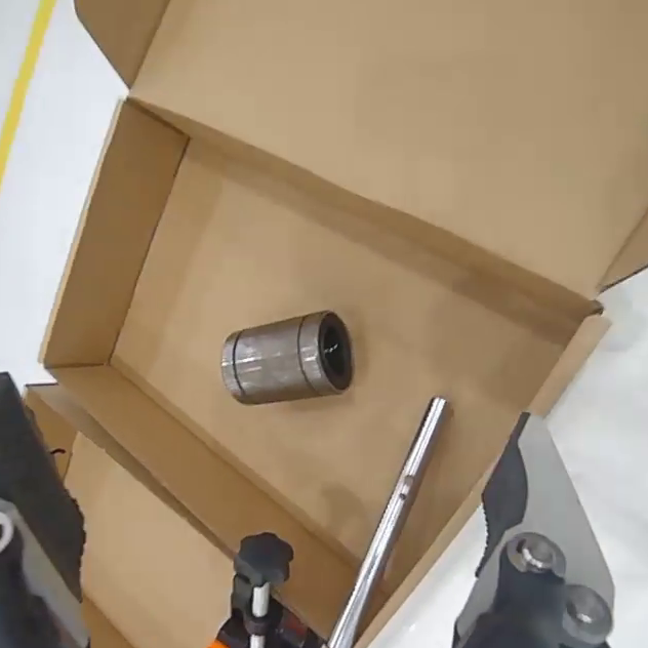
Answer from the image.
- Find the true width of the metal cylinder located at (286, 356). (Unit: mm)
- Close to 49 mm.
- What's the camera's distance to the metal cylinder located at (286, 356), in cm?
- 28.4 cm.
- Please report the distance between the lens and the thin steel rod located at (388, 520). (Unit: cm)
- It's roughly 27.7 cm from the lens.
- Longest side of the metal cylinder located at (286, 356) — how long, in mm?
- I make the metal cylinder located at (286, 356) about 83 mm.
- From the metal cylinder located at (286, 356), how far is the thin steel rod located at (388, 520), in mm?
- Approximately 110 mm.
